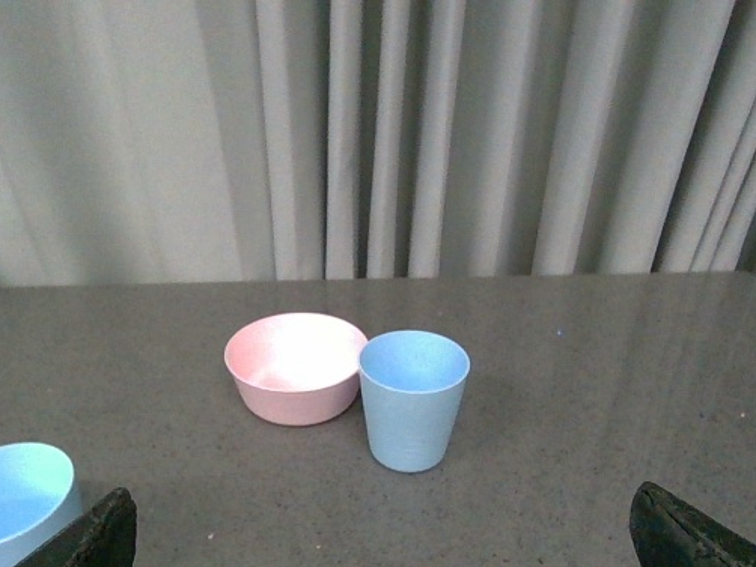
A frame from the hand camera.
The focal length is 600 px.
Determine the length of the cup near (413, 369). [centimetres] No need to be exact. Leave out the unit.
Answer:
10
